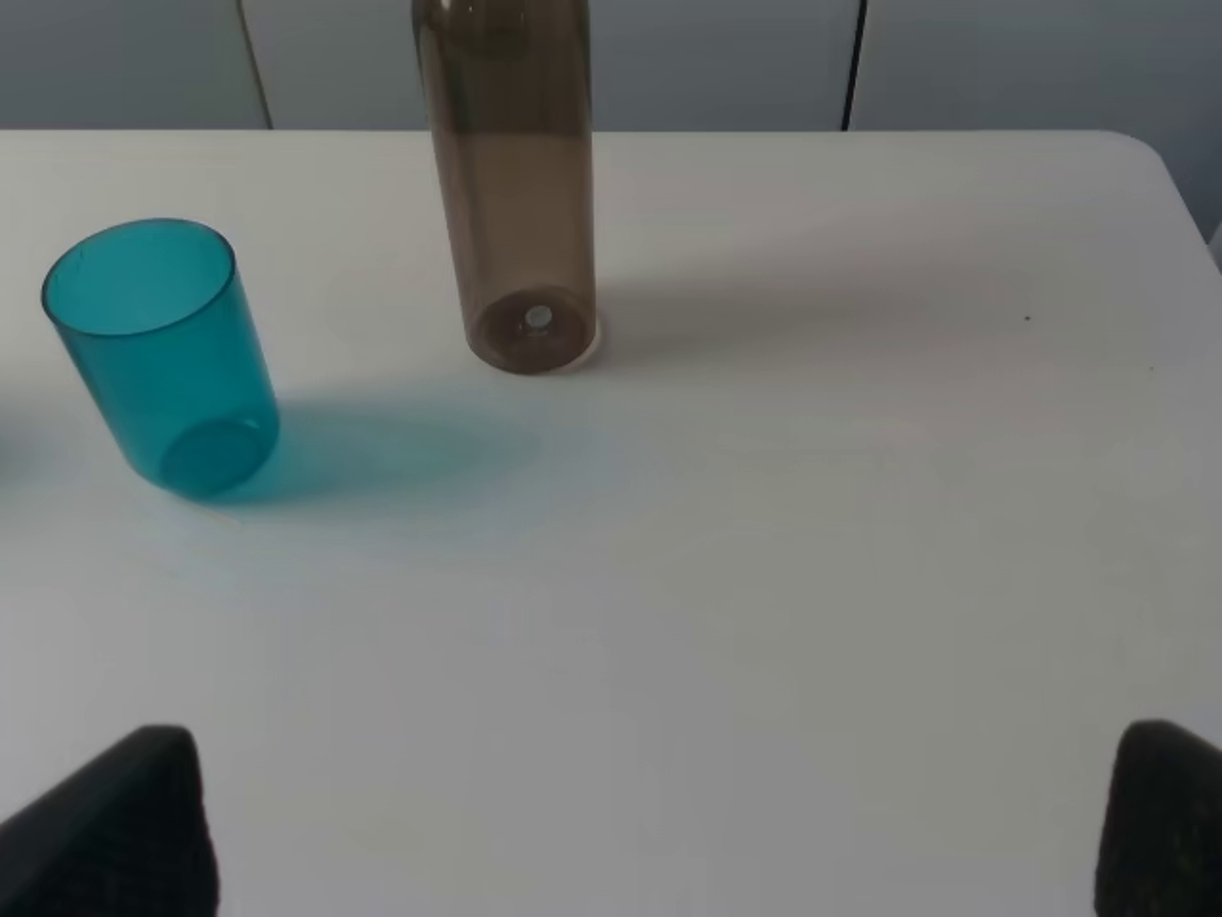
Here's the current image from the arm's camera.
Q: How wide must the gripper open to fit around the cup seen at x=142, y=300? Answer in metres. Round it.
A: That'd be about 0.06 m.
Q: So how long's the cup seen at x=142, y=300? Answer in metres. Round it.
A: It's about 0.11 m long.
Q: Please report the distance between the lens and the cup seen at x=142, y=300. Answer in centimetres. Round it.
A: 48 cm, roughly.
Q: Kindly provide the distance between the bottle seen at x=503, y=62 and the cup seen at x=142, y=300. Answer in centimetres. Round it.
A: 18 cm or so.
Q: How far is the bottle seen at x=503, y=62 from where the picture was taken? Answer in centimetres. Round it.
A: About 42 cm from the camera.
